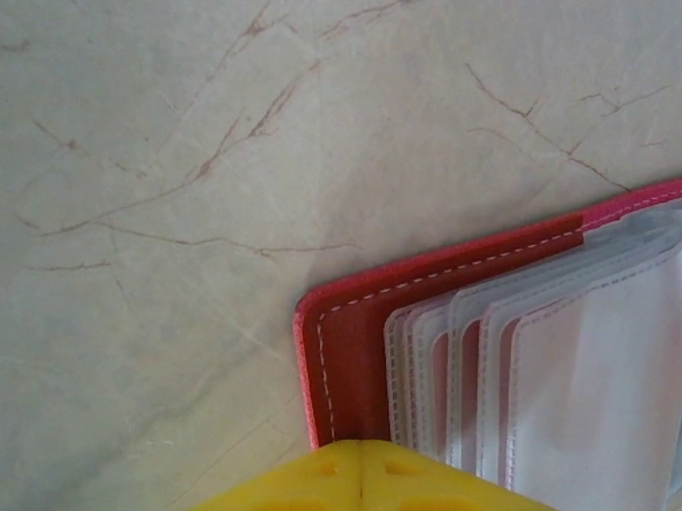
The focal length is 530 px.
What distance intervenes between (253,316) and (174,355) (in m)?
0.01

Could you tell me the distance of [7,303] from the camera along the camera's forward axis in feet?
0.20

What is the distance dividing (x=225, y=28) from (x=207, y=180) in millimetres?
19

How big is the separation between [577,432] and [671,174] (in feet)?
0.21

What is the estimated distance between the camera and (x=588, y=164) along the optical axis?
103 millimetres

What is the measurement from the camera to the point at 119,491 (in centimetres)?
7.6

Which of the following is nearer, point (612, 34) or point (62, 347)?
point (62, 347)

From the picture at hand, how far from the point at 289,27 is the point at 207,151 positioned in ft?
0.06

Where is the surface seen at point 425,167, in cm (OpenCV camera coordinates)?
(1.4, -1.4, 8.5)

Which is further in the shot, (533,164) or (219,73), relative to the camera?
(533,164)

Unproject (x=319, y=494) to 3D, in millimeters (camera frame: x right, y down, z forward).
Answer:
(-3, 32, 70)

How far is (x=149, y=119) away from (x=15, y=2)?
0.66 inches

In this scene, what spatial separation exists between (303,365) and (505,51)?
0.196ft

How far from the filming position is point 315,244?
79 millimetres

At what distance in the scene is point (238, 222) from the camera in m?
0.07

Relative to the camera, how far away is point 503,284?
86 millimetres

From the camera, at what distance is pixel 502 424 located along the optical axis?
0.279 feet

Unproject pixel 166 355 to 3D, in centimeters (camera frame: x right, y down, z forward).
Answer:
(-2.4, 1.4, 7.3)

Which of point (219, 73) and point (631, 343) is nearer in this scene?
point (219, 73)

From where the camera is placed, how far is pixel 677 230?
10.5 centimetres

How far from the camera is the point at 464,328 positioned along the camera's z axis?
0.261 ft
